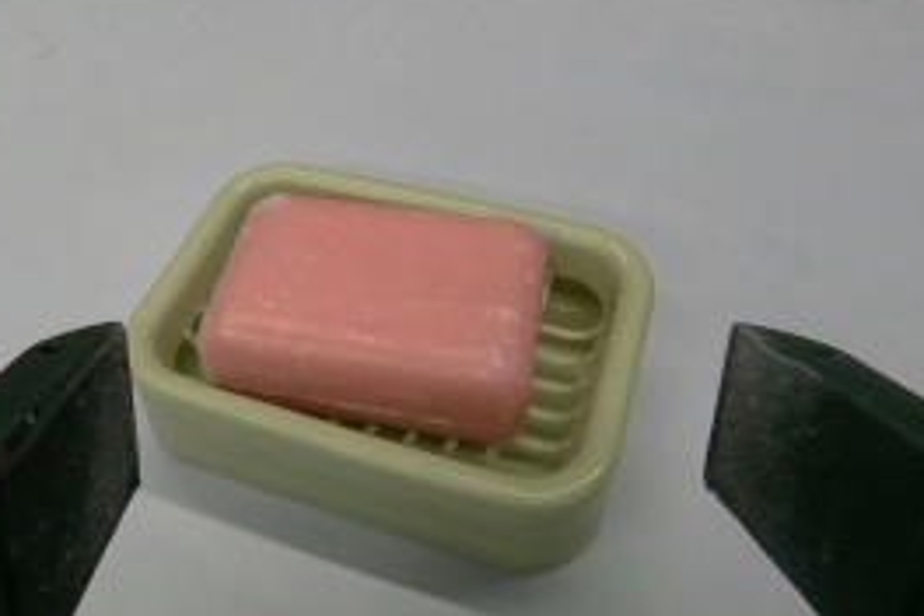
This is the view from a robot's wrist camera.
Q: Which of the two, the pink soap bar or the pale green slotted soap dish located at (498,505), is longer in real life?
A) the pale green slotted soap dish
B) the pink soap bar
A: A
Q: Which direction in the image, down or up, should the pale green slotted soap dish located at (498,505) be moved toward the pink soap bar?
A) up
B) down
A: A
